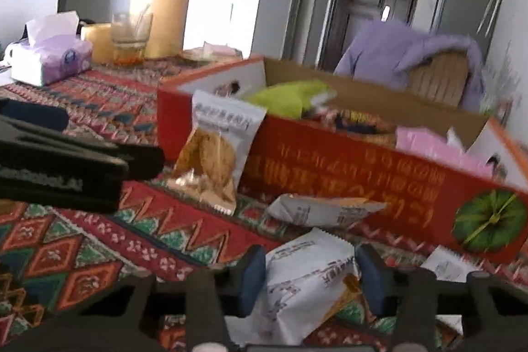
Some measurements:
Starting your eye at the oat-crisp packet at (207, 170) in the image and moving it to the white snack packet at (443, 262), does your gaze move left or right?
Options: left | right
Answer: right
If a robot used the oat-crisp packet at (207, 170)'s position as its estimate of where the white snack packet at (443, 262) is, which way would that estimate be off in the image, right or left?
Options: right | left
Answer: left
